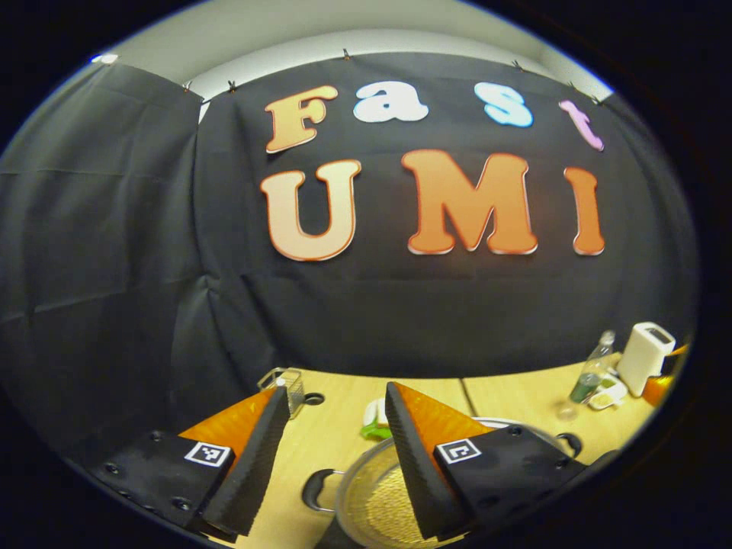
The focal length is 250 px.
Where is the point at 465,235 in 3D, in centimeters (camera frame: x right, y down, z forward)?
(24.3, -10.6, 54.9)

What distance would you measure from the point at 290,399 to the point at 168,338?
42.6cm

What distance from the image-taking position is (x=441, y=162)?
0.523 metres

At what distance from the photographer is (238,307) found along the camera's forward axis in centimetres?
70.2

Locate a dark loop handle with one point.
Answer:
(318, 490)

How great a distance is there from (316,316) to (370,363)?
0.748 feet

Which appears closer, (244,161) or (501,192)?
(501,192)

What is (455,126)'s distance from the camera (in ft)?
1.645

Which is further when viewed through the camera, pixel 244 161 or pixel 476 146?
pixel 244 161

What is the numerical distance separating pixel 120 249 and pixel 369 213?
0.673 meters

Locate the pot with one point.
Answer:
[375, 496]

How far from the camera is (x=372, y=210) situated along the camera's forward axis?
0.583 meters

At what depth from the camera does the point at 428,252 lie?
1.891ft

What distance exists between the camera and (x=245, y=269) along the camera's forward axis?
70.9 cm

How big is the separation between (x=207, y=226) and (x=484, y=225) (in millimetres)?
807

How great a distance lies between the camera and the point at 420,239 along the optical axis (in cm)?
57.3

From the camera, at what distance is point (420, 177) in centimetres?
53.8

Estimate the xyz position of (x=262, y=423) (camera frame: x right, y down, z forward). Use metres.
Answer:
(-0.041, 0.073, 0.078)
